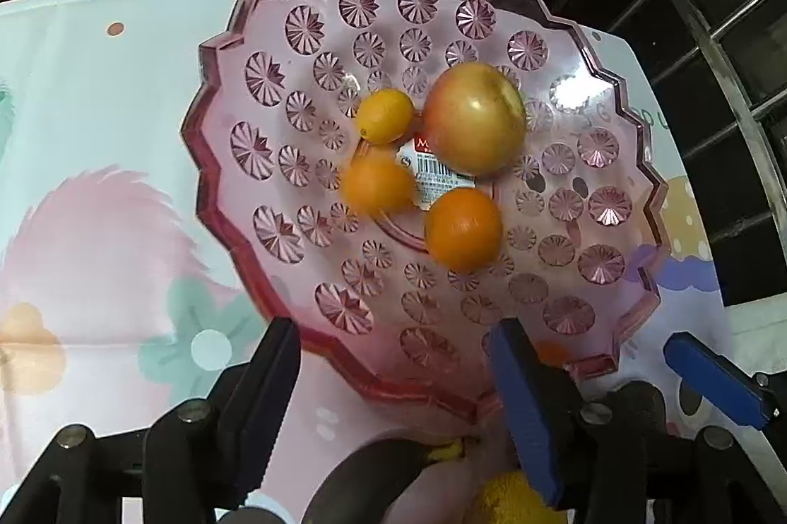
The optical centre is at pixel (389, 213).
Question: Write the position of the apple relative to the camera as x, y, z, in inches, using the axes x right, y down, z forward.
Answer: [1.7, -2.2, 8.7]

